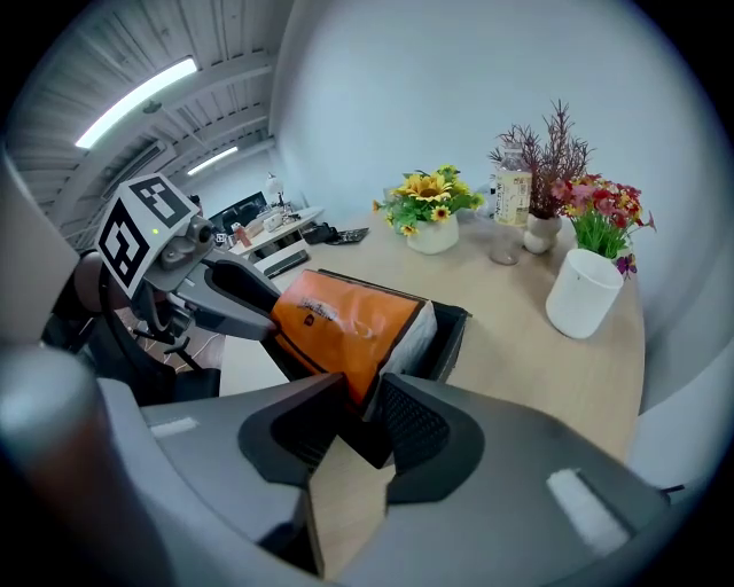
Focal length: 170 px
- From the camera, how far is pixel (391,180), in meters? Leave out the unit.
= 1.05
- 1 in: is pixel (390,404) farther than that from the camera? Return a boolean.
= True
